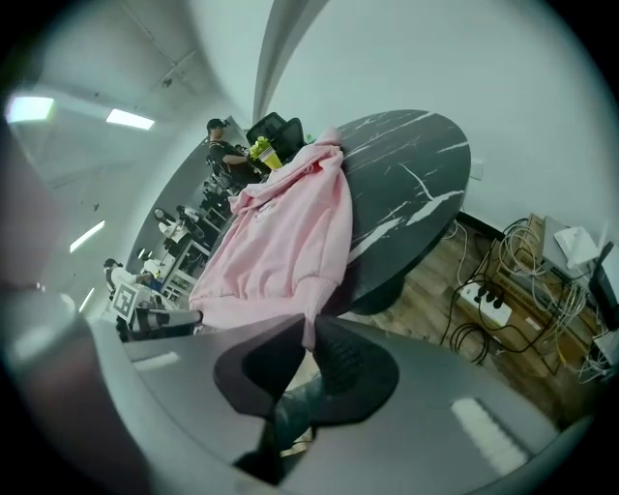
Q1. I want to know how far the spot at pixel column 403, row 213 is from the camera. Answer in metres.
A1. about 0.12 metres

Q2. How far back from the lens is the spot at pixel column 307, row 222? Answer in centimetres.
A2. about 16 centimetres

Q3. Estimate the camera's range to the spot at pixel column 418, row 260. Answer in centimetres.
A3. about 10 centimetres

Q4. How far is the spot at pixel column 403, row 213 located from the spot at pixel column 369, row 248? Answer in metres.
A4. about 0.05 metres

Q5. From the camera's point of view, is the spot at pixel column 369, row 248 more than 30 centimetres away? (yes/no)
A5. no

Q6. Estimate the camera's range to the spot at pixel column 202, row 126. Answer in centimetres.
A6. about 243 centimetres

